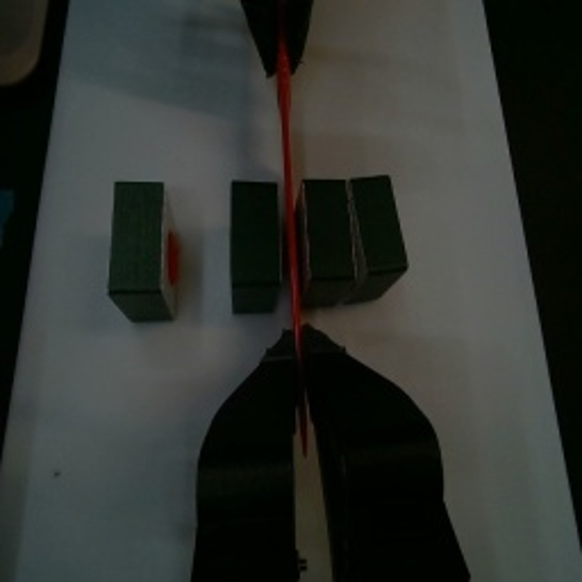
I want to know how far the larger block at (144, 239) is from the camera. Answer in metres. 0.134 m
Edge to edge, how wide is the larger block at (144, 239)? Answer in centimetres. 2.8 cm
